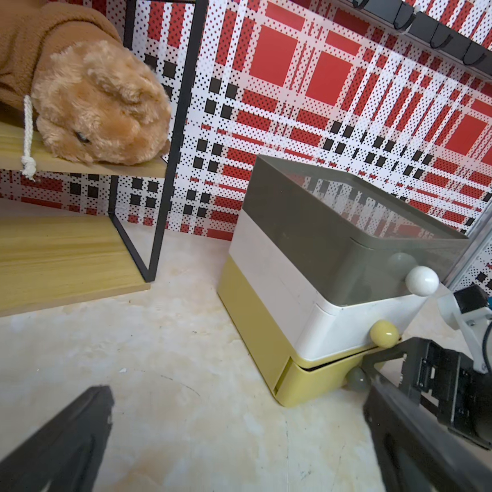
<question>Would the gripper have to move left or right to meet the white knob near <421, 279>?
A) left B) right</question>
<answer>B)</answer>
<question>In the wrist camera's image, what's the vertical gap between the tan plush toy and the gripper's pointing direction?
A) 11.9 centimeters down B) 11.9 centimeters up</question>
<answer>B)</answer>
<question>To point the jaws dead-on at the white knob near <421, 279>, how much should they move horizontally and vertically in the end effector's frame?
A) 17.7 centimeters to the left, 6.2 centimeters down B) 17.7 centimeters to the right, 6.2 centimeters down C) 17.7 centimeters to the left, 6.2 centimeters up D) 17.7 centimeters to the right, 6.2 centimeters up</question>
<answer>B)</answer>
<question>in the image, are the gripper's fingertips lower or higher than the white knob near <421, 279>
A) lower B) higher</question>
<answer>A)</answer>
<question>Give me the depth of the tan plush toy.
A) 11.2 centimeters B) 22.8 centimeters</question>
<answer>B)</answer>
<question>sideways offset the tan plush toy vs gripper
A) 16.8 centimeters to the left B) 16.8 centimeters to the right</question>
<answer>A)</answer>
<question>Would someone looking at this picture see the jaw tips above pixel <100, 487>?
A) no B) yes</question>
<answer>B)</answer>
